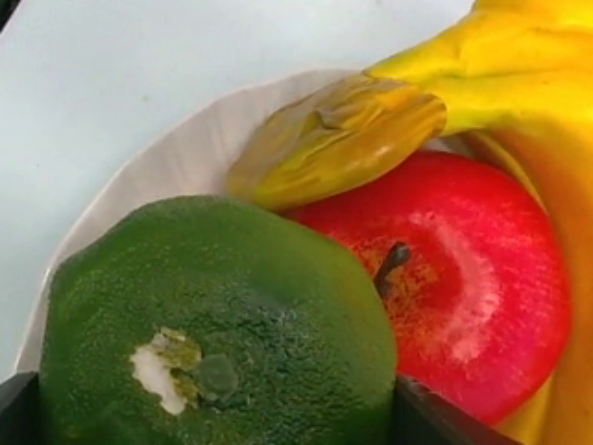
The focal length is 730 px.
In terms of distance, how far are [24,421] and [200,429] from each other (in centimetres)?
3.3

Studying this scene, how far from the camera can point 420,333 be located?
170 millimetres

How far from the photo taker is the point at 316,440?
4.74 inches

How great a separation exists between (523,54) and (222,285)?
97 millimetres

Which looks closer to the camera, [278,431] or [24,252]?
[278,431]

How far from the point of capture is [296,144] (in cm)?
16.0

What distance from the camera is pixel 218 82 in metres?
0.235

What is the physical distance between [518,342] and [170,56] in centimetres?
13.2

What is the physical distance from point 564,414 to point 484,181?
70 millimetres

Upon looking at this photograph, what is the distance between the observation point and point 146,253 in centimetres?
12.6

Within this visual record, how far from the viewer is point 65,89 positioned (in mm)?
210

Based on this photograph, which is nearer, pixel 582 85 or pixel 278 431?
pixel 278 431

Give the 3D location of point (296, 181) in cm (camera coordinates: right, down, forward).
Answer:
(-0.1, -0.9, 15.6)

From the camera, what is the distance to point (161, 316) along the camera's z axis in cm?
11.9

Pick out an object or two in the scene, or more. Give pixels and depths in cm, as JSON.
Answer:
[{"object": "green round fruit", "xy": [215, 373], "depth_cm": 11.6}, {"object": "red apple", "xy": [473, 277], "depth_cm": 17.3}]

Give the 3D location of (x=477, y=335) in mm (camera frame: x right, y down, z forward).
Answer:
(41, 26, 172)

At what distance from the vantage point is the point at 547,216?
190 mm

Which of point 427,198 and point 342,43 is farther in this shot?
point 342,43
